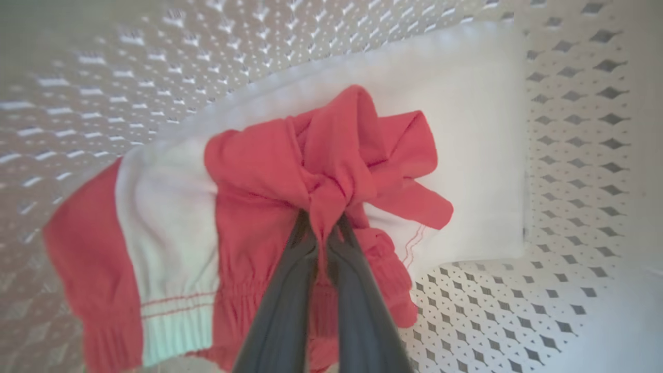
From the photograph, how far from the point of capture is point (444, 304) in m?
0.19

